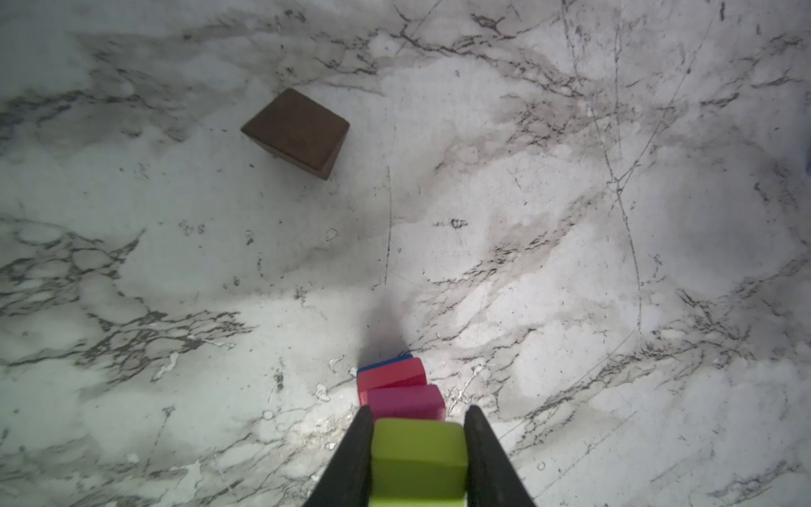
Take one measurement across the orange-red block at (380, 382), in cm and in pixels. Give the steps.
True span ≈ 3.0 cm
Endpoints: (357, 390), (423, 368)
Span in pixels = √((423 - 357)² + (390 - 368)²) = 70 px
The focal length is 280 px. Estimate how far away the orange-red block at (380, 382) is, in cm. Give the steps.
Depth = focal length · true span / span in pixels = 280 · 3.0 / 70 = 12.0 cm
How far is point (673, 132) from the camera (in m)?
0.170
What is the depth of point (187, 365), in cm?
13.0
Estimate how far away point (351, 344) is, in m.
0.145
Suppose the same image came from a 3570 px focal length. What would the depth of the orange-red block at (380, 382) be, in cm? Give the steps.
Depth = focal length · true span / span in pixels = 3570 · 3.0 / 70 = 153.0 cm
